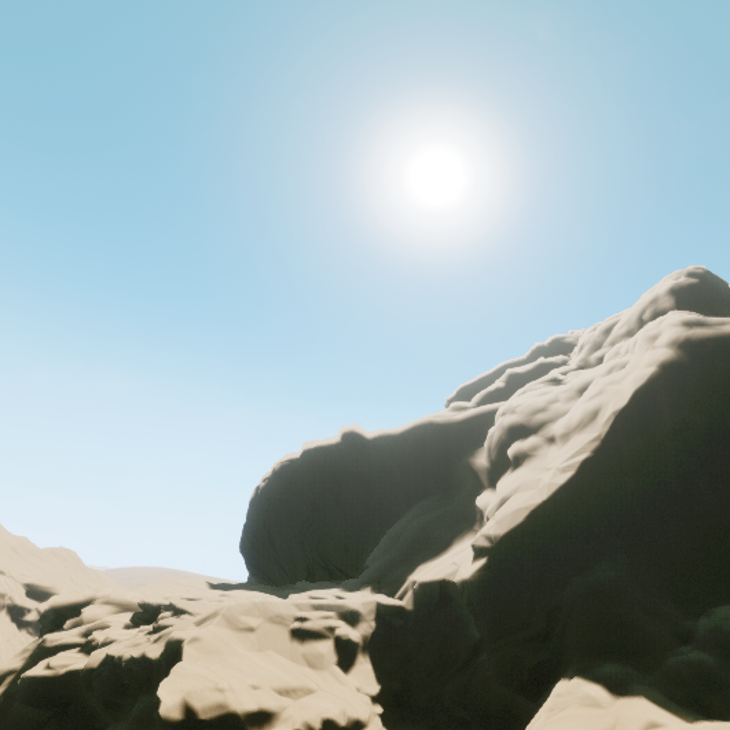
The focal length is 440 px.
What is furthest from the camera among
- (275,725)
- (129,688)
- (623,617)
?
(129,688)

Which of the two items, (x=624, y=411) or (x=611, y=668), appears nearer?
(x=611, y=668)

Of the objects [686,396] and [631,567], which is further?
[686,396]

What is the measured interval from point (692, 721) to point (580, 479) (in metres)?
8.95

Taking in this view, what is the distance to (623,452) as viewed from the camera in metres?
19.6

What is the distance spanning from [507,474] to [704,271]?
2562 centimetres

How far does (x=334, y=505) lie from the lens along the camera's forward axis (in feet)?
122

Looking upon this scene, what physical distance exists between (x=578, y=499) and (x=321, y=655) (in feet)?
38.1

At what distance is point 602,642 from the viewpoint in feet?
46.1

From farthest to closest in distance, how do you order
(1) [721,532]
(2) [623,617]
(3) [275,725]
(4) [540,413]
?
(4) [540,413]
(1) [721,532]
(2) [623,617]
(3) [275,725]

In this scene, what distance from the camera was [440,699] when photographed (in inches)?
656

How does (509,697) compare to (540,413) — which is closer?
(509,697)

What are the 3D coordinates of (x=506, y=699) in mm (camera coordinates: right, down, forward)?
(4670, 11023, 15331)

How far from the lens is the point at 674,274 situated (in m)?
35.0

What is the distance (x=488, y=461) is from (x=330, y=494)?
15365mm

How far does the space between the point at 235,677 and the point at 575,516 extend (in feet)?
44.5

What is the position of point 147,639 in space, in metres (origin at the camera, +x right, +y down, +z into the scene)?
(-7.91, 9.98, 16.50)

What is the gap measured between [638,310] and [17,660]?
43.0m

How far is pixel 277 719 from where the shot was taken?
1273 centimetres

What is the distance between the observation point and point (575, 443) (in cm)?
2124

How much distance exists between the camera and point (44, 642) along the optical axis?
20.3 m

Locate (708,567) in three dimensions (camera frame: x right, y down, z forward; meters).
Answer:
(12.62, 7.41, 16.88)

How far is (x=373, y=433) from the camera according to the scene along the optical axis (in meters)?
37.4
